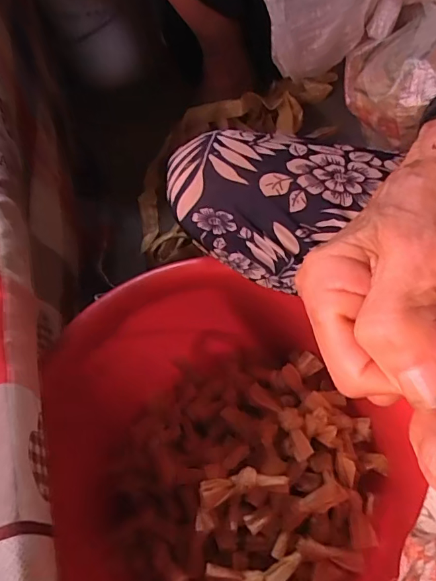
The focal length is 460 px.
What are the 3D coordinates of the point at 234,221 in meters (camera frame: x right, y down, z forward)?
(0.012, -0.050, 0.326)

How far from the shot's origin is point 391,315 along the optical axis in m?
0.144

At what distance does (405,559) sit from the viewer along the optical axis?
29.1cm

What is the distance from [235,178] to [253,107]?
0.536 m

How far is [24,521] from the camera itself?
25.7 centimetres

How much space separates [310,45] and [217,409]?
514 millimetres

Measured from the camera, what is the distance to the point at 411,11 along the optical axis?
62.2cm

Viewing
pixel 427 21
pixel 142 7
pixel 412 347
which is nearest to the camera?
pixel 412 347

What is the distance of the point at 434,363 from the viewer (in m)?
0.141

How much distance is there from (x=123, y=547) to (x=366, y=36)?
71.0 cm

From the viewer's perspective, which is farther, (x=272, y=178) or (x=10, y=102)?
(x=10, y=102)

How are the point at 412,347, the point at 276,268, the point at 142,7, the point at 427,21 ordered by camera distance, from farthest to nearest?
the point at 142,7
the point at 427,21
the point at 276,268
the point at 412,347

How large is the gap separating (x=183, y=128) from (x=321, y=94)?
0.978 ft

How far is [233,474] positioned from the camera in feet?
1.444

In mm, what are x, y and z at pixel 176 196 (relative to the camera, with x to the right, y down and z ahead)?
(-30, -70, 342)

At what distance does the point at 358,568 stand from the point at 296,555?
5.1 cm

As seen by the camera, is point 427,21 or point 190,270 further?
point 427,21

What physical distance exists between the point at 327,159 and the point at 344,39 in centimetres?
44.1

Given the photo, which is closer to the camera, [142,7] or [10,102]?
[10,102]

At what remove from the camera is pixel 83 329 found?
40.6 cm

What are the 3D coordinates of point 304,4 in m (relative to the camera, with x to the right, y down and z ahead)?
(0.113, -0.377, 0.579)

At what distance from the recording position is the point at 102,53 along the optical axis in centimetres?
88.8

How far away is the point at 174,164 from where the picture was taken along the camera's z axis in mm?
353
